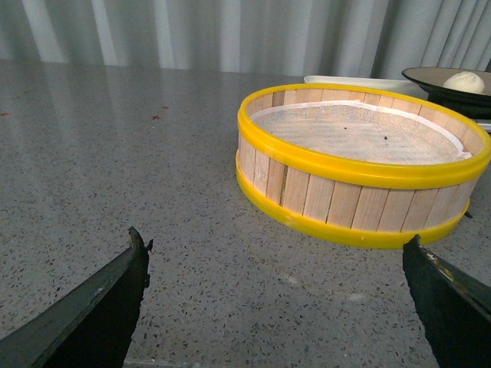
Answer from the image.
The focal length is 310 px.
1. The gripper must shift which way to line up with the plate near [472, 105], left or right?
right
2. The plate near [472, 105]: still ahead of the fingertips after they advance 620 mm in the direction they face?
nope
